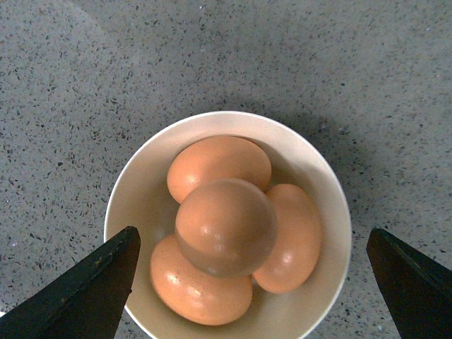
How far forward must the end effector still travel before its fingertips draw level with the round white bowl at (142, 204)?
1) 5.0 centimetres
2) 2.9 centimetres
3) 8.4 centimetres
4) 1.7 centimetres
1
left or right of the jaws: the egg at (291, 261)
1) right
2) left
1
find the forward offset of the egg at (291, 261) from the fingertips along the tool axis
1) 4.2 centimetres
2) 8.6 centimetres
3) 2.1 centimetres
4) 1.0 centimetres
3
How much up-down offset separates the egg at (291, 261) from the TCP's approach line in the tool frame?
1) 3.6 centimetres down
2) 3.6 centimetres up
1
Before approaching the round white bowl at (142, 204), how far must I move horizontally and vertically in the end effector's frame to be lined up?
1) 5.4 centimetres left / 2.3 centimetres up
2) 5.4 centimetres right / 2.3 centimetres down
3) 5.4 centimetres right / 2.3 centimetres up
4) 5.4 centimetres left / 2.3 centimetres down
4
